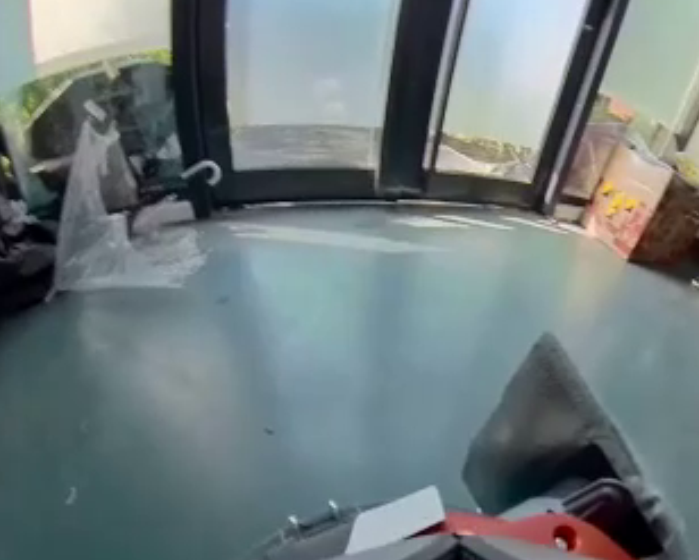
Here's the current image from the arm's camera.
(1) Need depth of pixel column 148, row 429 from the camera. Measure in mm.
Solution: The camera is 641 mm from pixel column 148, row 429.
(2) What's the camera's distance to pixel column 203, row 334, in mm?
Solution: 868 mm, roughly.
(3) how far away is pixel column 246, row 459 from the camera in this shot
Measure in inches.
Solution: About 23.0 in.
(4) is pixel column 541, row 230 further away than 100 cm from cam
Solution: yes
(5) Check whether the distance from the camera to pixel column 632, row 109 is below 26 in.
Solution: no
